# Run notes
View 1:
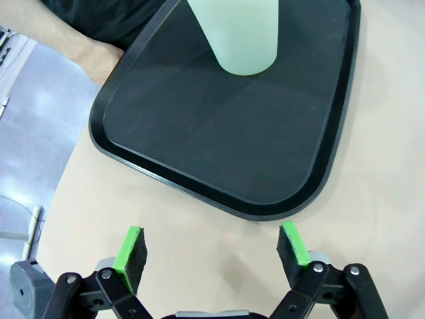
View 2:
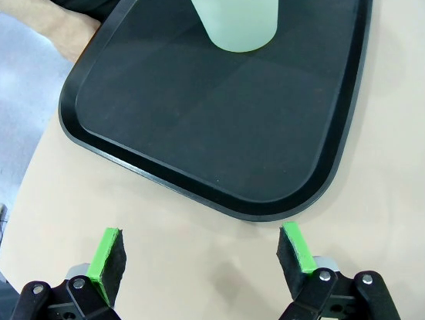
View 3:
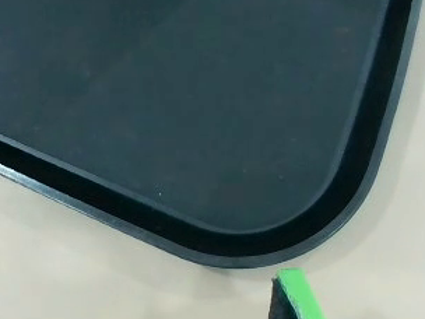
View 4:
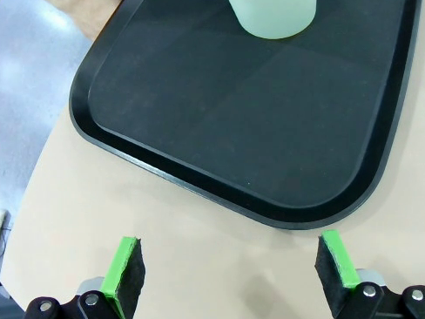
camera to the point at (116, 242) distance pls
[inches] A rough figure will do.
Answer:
Maybe 9 inches.
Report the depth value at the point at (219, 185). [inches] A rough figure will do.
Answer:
Around 8 inches.
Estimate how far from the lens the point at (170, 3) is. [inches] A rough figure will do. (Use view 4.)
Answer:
The camera is 11 inches from the point at (170, 3).
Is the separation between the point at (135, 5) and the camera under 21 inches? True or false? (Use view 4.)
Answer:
true
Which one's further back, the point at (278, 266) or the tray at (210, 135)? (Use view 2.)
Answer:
The tray at (210, 135).
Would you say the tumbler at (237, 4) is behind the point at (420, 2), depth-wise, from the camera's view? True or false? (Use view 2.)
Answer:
false
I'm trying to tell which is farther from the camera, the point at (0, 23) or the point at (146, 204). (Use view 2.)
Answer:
The point at (0, 23) is farther.
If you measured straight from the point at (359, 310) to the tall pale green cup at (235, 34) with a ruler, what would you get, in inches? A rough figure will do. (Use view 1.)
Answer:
The distance is about 8 inches.
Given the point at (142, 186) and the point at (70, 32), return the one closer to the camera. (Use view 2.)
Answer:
The point at (142, 186) is nearer the lens.
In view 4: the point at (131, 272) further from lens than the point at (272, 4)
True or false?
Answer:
false
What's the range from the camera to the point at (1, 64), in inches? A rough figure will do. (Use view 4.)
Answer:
Close to 71 inches.
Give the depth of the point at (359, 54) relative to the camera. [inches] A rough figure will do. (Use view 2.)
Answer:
Around 8 inches.
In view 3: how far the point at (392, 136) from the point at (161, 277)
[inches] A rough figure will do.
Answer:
My estimate is 4 inches.
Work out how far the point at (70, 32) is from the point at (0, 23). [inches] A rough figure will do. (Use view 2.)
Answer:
I'd say 104 inches.
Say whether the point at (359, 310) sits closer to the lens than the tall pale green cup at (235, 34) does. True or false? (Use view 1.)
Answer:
true
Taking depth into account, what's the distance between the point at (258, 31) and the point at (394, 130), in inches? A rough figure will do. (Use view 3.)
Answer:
~3 inches
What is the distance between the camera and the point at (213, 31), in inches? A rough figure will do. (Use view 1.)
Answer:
Somewhere near 7 inches.
